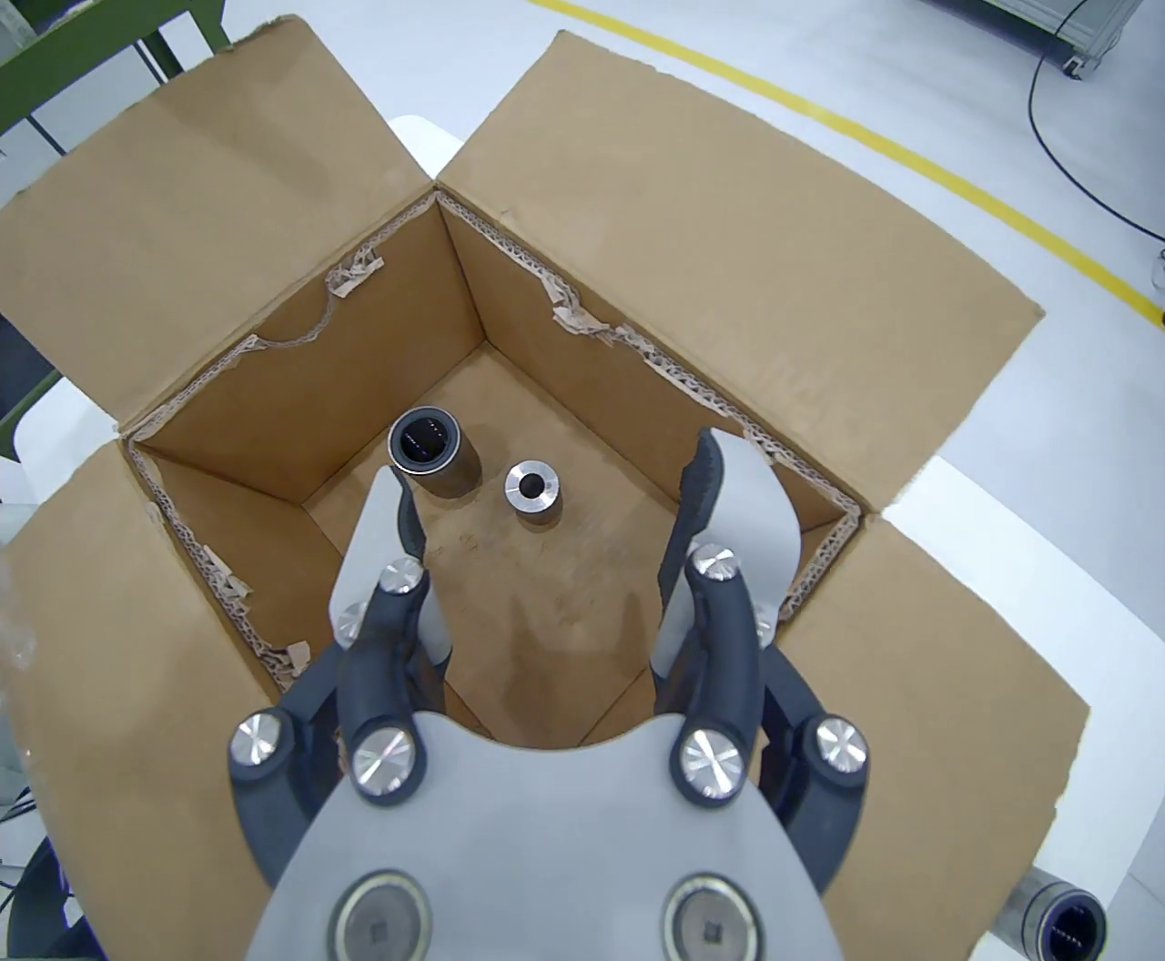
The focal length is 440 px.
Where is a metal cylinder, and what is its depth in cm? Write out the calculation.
Pixel: (422, 449)
Endpoints: (406, 411), (459, 496)
Size in the image = √((459 − 406)² + (496 − 411)²) = 100 px
Real size ≈ 7.6 cm
Depth = focal length × real size ÷ size in the image = 440 × 7.6 ÷ 100 = 33.4 cm
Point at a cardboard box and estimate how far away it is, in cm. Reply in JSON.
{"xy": [629, 265], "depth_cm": 22.0}
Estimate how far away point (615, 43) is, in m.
1.612
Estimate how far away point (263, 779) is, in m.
0.064
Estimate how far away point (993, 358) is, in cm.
17.6
